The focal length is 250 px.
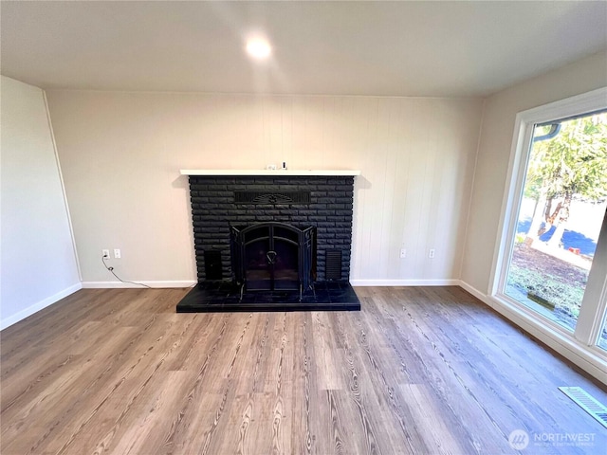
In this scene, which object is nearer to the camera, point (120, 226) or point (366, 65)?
point (366, 65)

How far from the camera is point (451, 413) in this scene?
1.43 metres

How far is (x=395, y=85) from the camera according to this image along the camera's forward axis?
7.80 feet

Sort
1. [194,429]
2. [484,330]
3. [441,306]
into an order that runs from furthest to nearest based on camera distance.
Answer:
[441,306]
[484,330]
[194,429]

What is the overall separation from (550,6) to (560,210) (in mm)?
1533

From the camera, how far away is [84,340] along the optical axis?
207cm

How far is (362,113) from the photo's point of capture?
274 cm

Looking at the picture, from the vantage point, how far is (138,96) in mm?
2627

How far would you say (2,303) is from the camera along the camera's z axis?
221 centimetres

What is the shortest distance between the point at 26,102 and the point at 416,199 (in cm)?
414

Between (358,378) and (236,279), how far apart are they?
167cm

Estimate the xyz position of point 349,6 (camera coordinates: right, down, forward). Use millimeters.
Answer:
(234, -1126, 1259)

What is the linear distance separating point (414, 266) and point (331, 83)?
7.58 feet

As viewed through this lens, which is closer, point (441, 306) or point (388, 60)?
point (388, 60)

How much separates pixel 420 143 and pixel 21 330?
431cm

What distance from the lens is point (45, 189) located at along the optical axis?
2.56 meters

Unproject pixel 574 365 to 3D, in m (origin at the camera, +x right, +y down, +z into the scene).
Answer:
(1.97, 1.01, 1.80)

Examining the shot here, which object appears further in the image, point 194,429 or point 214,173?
point 214,173

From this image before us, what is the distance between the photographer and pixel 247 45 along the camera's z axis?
168 cm

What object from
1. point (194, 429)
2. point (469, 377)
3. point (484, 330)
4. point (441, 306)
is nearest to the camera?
point (194, 429)

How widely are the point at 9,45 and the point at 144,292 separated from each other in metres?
2.35

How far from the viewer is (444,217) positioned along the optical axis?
9.84ft

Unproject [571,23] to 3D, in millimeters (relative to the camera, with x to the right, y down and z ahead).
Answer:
(1497, -1142, 1383)
